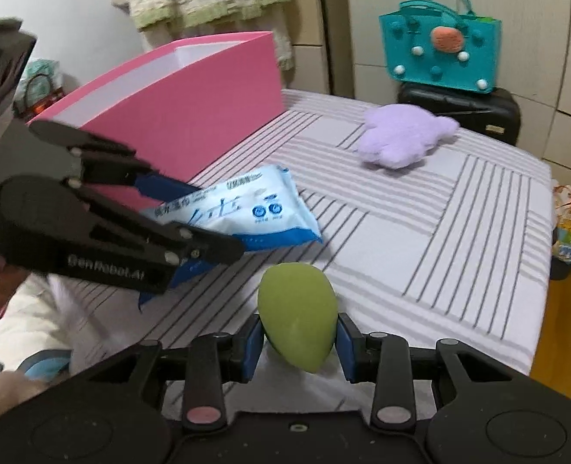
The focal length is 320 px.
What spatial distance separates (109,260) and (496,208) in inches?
10.59

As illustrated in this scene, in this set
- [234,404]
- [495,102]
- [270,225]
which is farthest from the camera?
[495,102]

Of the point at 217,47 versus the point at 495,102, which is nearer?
the point at 217,47

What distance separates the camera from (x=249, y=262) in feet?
0.731

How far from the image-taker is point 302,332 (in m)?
0.132

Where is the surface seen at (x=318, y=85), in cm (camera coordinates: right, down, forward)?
(12.9, -59.7, 121.7)

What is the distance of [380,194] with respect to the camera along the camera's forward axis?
254 mm

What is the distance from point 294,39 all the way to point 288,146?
3.431ft

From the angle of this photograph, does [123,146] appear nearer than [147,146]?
Yes

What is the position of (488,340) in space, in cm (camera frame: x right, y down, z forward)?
(11.7, 6.2, 15.2)

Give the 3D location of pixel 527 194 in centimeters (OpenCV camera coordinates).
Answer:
(21.9, -3.8, 23.3)

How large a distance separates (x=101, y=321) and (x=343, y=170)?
0.235 metres

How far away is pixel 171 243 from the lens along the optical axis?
0.147m

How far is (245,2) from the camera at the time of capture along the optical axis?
2.844 ft

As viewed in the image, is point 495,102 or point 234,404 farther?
point 495,102

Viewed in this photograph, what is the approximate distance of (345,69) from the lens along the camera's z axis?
1.025 meters

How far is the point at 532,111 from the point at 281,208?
3.236ft

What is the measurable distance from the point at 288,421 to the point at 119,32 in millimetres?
1629

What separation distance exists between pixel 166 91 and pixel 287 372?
23.6cm

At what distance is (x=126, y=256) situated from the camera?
11.7 cm

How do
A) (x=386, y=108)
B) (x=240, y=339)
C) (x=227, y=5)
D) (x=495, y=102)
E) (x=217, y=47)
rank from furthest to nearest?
(x=227, y=5)
(x=495, y=102)
(x=217, y=47)
(x=386, y=108)
(x=240, y=339)

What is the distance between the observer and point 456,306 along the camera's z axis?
0.567ft

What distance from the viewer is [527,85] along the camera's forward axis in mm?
676
